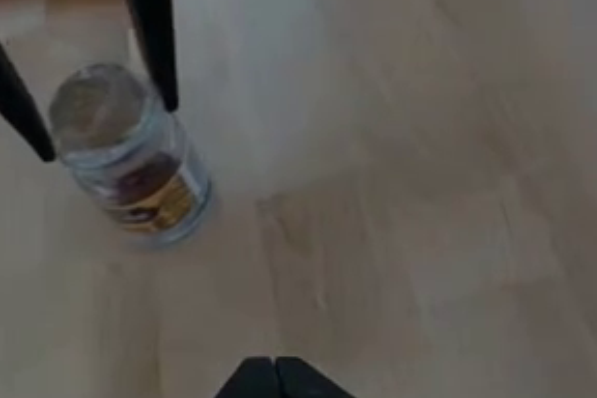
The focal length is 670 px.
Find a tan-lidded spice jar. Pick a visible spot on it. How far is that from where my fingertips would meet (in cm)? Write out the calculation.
Where the fingertips would meet: pixel (276, 387), depth ≈ 10.9 cm
Tan-lidded spice jar: pixel (123, 144), depth ≈ 21.7 cm
Ahead = object depth − fingertip depth = 21.7 − 10.9 = 10.8 cm
Right of the fingertips ≈ -3.9 cm
Down from the fingertips ≈ -6.0 cm
Distance = √(ahead² + right² + down²) = √(10.8² + (-3.9)² + (-6.0)²) = 13.0 cm
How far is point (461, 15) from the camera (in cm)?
25.7
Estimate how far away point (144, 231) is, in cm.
24.8
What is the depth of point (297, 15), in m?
0.285
